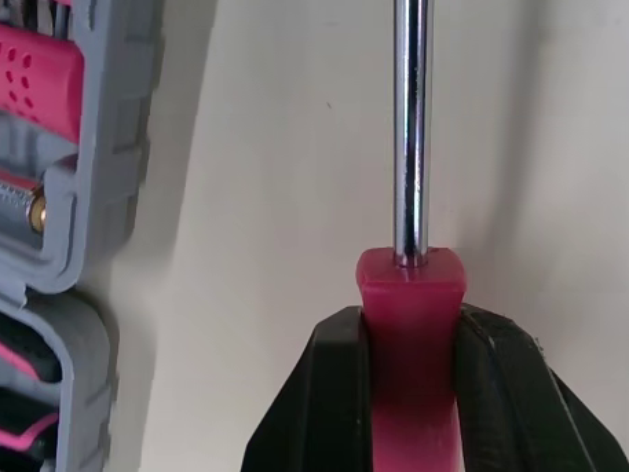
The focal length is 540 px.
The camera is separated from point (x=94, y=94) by 4.6 in.
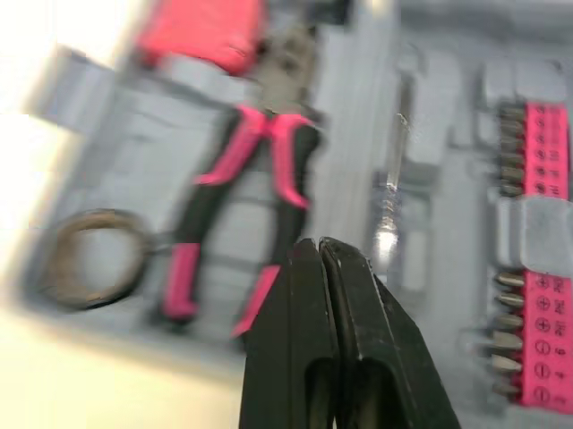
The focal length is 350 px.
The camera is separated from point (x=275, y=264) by 5.3 in.
